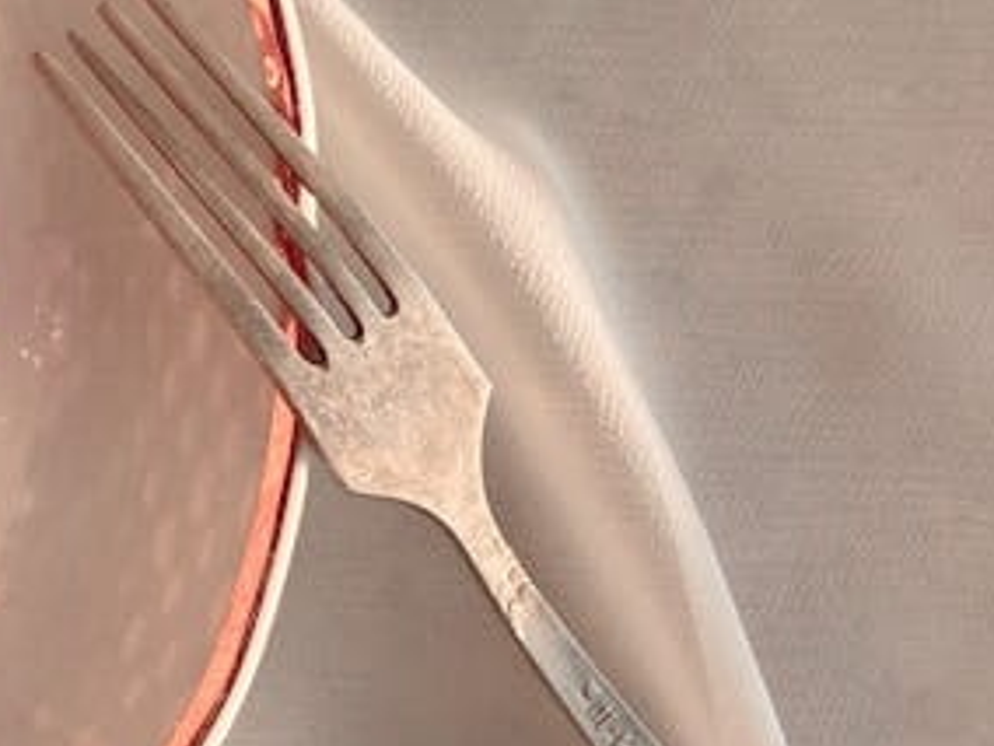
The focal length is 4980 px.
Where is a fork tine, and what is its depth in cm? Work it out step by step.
Pixel: (183, 232)
Edges: (43, 54), (306, 411)
Apparent size = √((306 - 43)² + (411 - 54)²) = 443 px
Real size ≈ 4.7 cm
Distance from the camera = focal length · real size / apparent size = 4980 · 4.7 / 443 = 52.8 cm
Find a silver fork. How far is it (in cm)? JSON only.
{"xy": [428, 464], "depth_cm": 53.7}
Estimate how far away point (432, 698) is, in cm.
57.7
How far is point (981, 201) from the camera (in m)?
0.586
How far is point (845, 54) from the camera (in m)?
0.587
